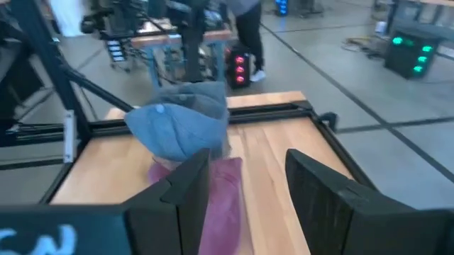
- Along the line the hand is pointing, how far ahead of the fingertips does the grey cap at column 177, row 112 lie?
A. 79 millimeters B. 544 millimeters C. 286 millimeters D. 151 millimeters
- C
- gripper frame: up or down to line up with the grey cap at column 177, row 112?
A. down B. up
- A
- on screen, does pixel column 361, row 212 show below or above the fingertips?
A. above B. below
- B
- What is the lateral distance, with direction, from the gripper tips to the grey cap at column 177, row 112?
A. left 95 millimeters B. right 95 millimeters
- A
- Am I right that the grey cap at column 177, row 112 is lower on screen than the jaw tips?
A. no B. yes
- A
